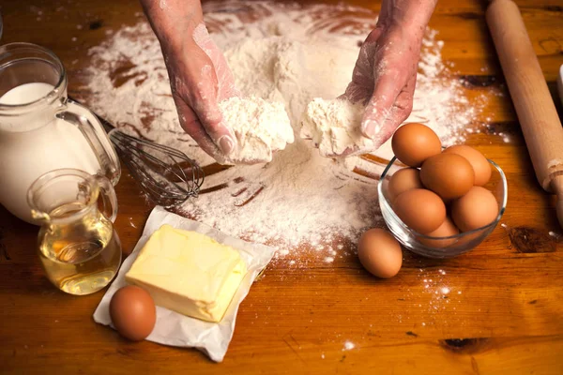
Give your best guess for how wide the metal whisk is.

About 5.6 centimetres

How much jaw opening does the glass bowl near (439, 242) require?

About 11.4 centimetres

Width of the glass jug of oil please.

About 7.3 centimetres

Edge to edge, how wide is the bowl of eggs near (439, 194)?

About 12.6 centimetres

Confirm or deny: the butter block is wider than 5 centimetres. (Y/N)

Y

